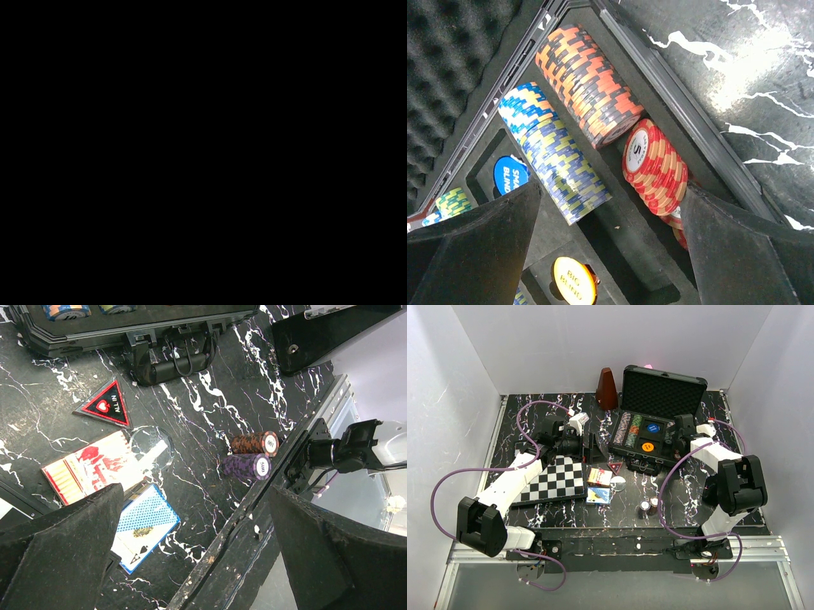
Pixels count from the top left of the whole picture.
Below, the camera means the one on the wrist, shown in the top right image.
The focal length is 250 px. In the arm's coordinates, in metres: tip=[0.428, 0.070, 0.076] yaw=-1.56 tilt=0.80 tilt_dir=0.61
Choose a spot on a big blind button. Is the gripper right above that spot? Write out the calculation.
Big blind button: at (574, 279)
Spot straight below the gripper: (615, 183)
Offset right in the image: about -0.048 m
Offset up in the image: about -0.100 m
Image right, in the arm's axes = (cos(yaw), sin(yaw)) = (cos(-1.56), sin(-1.56)) = (0.011, -1.000)
Image up, in the arm's axes = (-sin(yaw), cos(yaw)) = (1.000, 0.011)
Move = offset right * image right + offset up * image up = -0.048 * (0.011, -1.000) + (-0.100) * (1.000, 0.011) = (-0.101, 0.047) m
Target = tip + move = (0.428, 0.070) + (-0.101, 0.047) = (0.327, 0.117) m
Distance to move = sqrt((-0.101)^2 + 0.047^2) = 0.111 m
Lined up (within 0.02 m)? 0.111 >= 0.02, so no
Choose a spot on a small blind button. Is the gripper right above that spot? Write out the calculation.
Small blind button: at (509, 175)
Spot straight below the gripper: (615, 183)
Offset right in the image: about -0.121 m
Offset up in the image: about -0.018 m (measured in the arm's xy plane; from this camera angle, the point appears above the landing spot)
Image right, in the arm's axes = (cos(yaw), sin(yaw)) = (cos(-1.56), sin(-1.56)) = (0.011, -1.000)
Image up, in the arm's axes = (-sin(yaw), cos(yaw)) = (1.000, 0.011)
Move = offset right * image right + offset up * image up = -0.121 * (0.011, -1.000) + (-0.018) * (1.000, 0.011) = (-0.019, 0.121) m
Target = tip + move = (0.428, 0.070) + (-0.019, 0.121) = (0.409, 0.191) m
Distance to move = sqrt((-0.019)^2 + 0.121^2) = 0.122 m
Lined up (within 0.02 m)? 0.122 >= 0.02, so no
